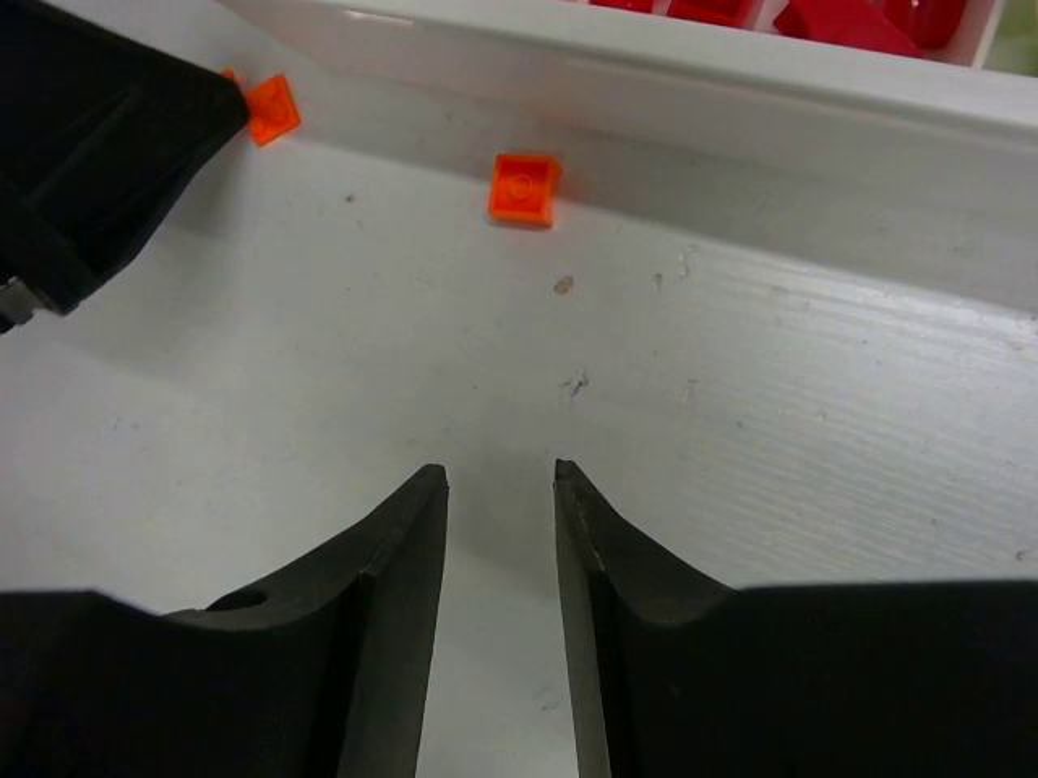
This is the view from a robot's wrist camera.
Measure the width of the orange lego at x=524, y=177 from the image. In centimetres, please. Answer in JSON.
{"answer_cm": 1.6}
